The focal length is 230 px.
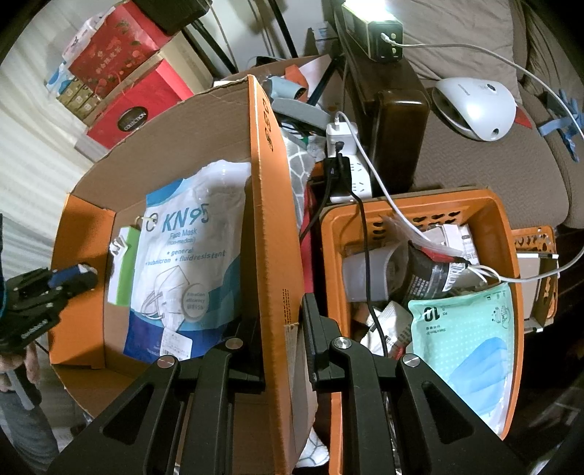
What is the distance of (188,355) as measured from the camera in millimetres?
153

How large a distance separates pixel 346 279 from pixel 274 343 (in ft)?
0.594

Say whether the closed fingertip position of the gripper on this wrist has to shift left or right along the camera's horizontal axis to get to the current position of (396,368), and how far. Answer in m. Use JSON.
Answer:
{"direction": "right", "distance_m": 0.039}

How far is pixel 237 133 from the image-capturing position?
190 millimetres

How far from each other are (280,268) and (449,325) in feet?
0.590

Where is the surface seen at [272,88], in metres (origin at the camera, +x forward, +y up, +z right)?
(0.472, 0.389, -0.036)

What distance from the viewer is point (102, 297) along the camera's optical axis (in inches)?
9.23

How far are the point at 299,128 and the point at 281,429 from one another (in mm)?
514

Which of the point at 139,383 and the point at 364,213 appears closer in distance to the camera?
the point at 139,383

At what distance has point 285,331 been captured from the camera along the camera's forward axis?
0.090 metres

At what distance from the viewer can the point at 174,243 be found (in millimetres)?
206

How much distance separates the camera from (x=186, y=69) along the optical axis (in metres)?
0.499

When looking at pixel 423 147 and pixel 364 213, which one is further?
pixel 423 147

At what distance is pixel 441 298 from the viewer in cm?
17.5

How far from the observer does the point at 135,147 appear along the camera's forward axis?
18.1 cm

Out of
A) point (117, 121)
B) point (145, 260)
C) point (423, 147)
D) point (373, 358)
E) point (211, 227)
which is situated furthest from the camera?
point (117, 121)

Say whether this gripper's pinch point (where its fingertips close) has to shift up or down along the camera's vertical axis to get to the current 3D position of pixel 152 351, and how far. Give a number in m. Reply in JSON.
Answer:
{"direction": "down", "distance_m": 0.068}

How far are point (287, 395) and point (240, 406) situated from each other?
10.7 cm

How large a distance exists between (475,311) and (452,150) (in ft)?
1.127

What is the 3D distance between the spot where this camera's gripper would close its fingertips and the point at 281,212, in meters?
0.054

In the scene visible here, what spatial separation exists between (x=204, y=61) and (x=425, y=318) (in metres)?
0.994

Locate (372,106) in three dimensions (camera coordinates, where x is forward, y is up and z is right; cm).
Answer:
(24.9, 18.5, 11.6)

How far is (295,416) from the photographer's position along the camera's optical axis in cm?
8.3

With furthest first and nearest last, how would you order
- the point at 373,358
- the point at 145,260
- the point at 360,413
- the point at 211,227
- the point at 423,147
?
1. the point at 423,147
2. the point at 145,260
3. the point at 211,227
4. the point at 373,358
5. the point at 360,413

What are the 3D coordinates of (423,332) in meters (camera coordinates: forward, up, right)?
(0.168, -0.083, 0.126)

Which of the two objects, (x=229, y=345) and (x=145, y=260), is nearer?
(x=229, y=345)

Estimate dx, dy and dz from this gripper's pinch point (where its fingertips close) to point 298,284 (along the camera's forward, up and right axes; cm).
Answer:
(0.6, 1.1, 0.6)
